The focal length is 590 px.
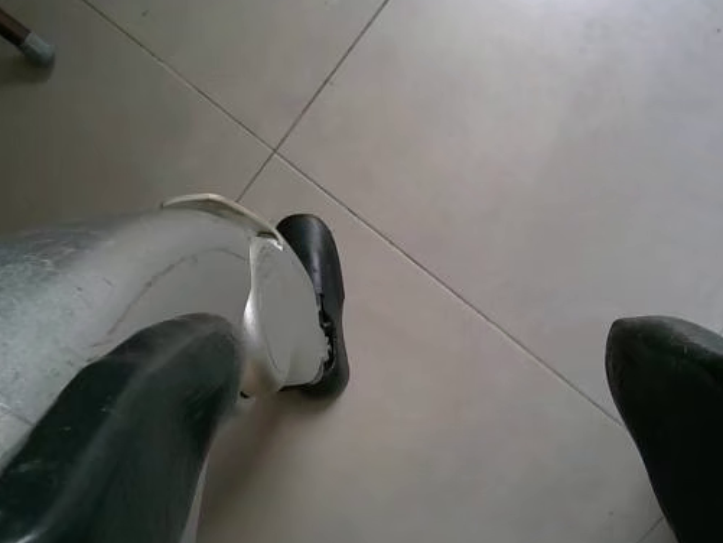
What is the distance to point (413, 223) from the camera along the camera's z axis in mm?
613

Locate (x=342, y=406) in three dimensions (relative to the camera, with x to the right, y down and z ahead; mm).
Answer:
(-20, 145, 622)

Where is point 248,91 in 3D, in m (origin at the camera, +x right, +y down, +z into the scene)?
(-0.117, -0.187, 0.621)

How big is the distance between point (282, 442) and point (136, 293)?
50.6 centimetres

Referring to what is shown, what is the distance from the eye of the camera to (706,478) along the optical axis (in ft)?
0.24

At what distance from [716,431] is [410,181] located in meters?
0.55

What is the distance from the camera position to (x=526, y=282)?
60.4 centimetres

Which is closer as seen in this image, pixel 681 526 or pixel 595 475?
pixel 681 526

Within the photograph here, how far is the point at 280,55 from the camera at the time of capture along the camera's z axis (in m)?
0.61

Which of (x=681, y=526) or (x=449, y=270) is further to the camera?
(x=449, y=270)

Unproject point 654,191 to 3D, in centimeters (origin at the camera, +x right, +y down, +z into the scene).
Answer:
(30.0, -8.2, 57.9)

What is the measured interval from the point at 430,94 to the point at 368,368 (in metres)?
0.29

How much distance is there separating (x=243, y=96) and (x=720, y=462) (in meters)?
0.61

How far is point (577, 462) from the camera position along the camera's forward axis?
0.61 metres

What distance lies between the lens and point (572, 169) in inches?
23.11

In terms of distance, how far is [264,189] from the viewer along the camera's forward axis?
24.74 inches

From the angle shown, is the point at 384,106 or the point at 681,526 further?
the point at 384,106

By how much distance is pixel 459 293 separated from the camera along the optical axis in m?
0.61

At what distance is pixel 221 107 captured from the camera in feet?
2.05

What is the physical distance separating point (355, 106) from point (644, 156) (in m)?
0.30

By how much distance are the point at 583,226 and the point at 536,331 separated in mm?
121
